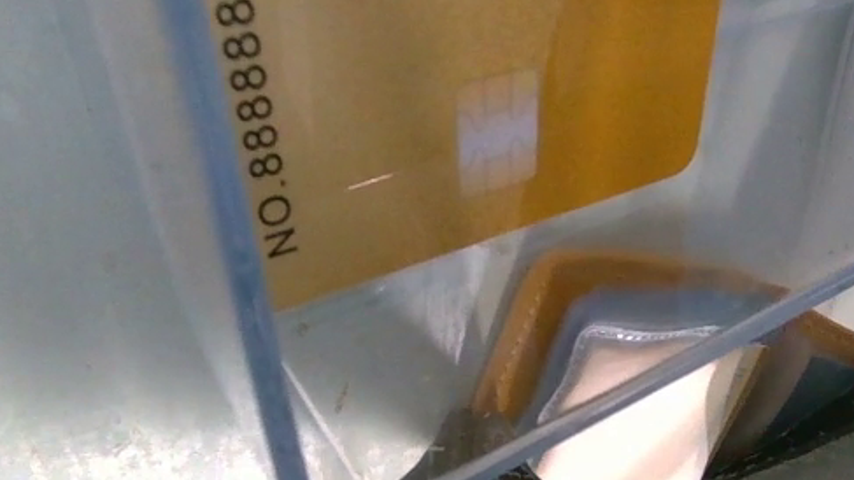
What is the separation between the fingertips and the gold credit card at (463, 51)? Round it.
approx. 10 cm

